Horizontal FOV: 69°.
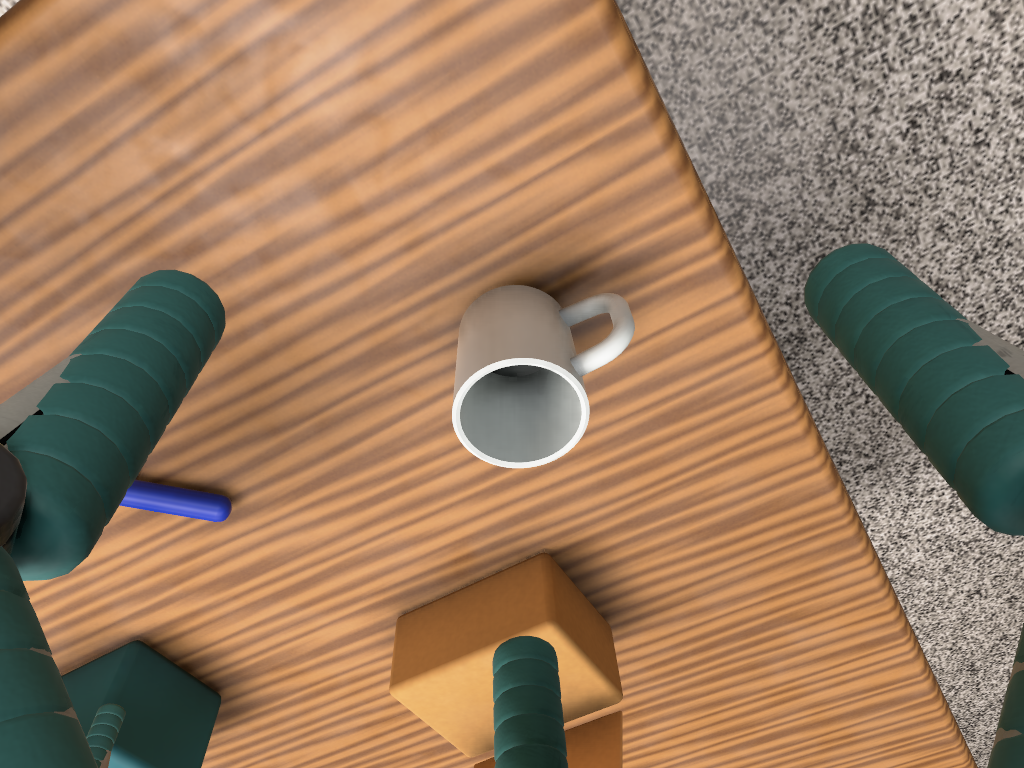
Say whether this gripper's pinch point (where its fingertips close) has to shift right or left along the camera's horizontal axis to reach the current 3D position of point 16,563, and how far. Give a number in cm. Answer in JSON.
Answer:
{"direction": "left", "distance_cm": 5.0}

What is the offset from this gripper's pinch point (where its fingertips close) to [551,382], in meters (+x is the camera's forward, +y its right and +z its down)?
(0.311, 0.022, -0.011)

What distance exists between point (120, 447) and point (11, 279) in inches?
16.41

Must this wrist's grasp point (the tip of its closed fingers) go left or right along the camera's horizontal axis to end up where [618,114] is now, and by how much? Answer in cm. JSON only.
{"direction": "right", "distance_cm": 5.3}

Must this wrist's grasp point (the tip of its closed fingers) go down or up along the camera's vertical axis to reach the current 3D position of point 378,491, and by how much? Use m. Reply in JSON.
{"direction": "down", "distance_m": 0.065}

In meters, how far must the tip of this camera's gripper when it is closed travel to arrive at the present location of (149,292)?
0.062

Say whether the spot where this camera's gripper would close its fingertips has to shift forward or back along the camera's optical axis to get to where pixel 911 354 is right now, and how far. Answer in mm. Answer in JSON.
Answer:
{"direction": "back", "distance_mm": 42}

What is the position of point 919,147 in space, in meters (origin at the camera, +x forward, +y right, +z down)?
(1.251, 0.684, -0.397)

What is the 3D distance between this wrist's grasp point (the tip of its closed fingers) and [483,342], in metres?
0.255

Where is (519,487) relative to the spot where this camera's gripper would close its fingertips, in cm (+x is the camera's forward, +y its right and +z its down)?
(39.1, 0.4, 6.2)

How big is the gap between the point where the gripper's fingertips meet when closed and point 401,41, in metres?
0.290

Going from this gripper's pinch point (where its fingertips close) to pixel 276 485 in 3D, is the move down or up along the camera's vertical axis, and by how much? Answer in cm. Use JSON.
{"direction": "down", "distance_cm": 6.0}

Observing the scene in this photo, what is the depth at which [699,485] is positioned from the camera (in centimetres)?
52.6

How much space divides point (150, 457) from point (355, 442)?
136mm

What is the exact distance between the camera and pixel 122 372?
0.086 metres

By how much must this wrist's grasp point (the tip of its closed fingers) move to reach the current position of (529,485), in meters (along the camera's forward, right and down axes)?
(0.390, 0.011, 0.061)

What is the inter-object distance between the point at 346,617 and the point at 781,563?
13.52 inches

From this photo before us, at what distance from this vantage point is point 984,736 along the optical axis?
7.587ft

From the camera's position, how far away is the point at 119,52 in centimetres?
35.4

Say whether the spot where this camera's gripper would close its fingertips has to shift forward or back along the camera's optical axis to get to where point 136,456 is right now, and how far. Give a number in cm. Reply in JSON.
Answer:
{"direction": "back", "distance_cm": 4.6}
